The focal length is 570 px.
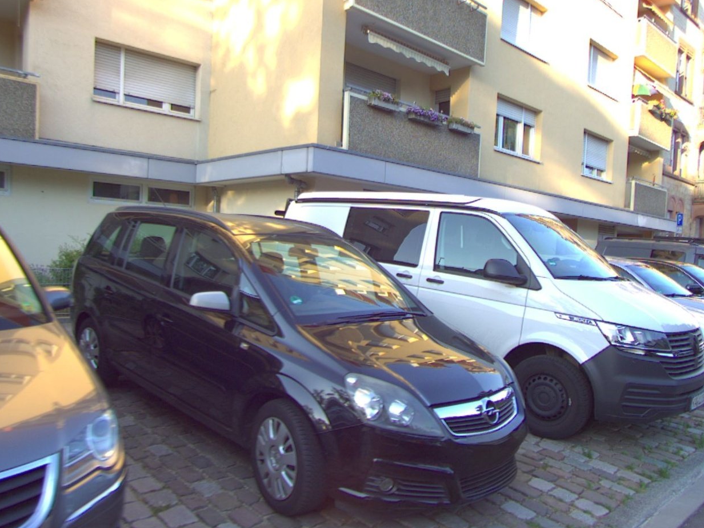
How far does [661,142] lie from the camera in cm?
2253

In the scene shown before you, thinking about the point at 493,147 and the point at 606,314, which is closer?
the point at 606,314

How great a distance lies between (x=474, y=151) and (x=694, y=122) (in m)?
17.9

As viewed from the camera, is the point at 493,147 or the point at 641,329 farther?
the point at 493,147

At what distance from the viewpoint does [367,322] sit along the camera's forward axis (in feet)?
11.4

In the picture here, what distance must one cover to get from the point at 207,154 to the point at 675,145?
18954 millimetres

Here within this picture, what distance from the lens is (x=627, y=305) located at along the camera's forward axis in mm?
4641

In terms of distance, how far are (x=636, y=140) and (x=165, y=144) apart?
17997 millimetres

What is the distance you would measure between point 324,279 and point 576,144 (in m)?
15.2

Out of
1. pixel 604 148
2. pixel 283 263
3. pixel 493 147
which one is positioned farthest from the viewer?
pixel 604 148

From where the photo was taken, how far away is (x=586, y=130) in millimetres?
18470

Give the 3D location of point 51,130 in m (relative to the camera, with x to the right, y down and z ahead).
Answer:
(-6.05, -2.57, 10.99)

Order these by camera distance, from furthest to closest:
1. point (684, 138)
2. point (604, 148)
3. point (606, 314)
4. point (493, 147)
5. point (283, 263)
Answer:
point (684, 138)
point (604, 148)
point (493, 147)
point (283, 263)
point (606, 314)

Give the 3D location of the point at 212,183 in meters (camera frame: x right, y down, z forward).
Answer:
(-3.19, -1.76, 12.66)

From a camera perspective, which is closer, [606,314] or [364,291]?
[364,291]

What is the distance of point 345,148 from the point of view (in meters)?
10.1

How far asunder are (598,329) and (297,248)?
246 cm

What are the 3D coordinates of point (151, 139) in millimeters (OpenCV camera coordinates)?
(-4500, -2669, 12377)

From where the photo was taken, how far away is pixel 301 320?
337 cm

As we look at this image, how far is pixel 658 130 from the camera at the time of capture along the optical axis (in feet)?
71.8

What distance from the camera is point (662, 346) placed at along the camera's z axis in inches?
180

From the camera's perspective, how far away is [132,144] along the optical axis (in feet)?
39.8

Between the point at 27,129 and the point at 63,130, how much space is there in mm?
842
